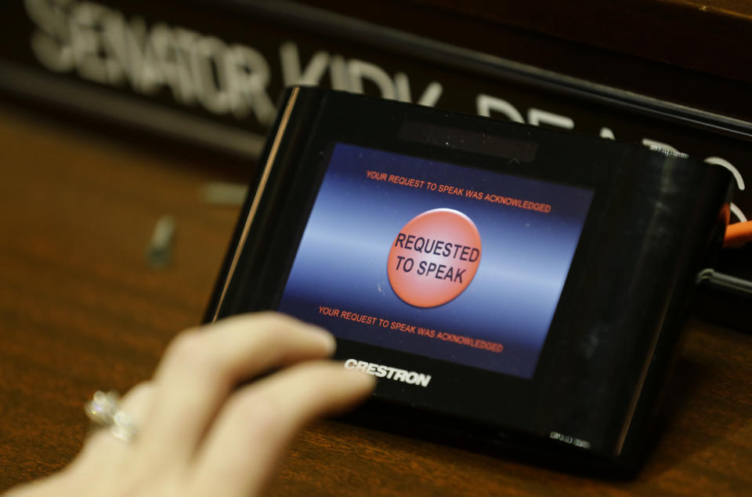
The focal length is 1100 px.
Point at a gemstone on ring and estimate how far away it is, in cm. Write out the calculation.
Position in the image: (110, 415)
Endpoints: (93, 397), (132, 439)
Size in the image = √((132 − 93)² + (439 − 397)²) = 57 px
True size ≈ 1.5 cm
Depth = focal length × true size / size in the image = 1100 × 1.5 / 57 = 28.9 cm
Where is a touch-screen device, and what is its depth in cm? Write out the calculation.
Position in the image: (480, 268)
Endpoints: (249, 201), (680, 327)
Size in the image = √((680 − 249)² + (327 − 201)²) = 449 px
True size ≈ 13.7 cm
Depth = focal length × true size / size in the image = 1100 × 13.7 / 449 = 33.6 cm
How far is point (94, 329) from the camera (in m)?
0.42
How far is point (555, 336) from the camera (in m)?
0.33
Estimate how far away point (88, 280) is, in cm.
44.7
